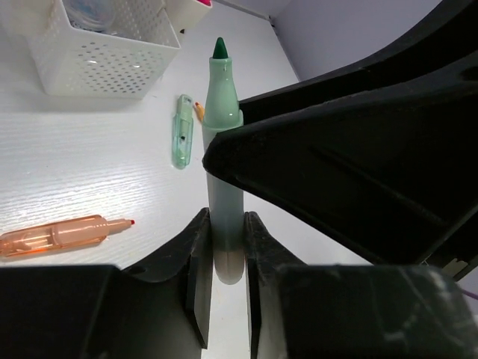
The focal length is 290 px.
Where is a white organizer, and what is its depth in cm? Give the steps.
Position in the image: (80, 63)
Edges: (30, 49), (179, 49)
Apparent size = 179 − 30 = 149 px
Actual size ≈ 15.2 cm
Depth = focal length × actual size / apparent size = 290 × 15.2 / 149 = 29.6 cm
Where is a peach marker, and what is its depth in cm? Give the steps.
Position in the image: (85, 231)
Edges: (64, 220), (68, 248)
Apparent size = √((68 − 64)² + (248 − 220)²) = 28 px
Actual size ≈ 2.5 cm
Depth = focal length × actual size / apparent size = 290 × 2.5 / 28 = 25.9 cm
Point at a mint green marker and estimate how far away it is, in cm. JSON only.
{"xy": [222, 116], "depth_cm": 9.7}
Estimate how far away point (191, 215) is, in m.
0.376
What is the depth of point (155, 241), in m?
0.330
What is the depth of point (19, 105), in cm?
28.7
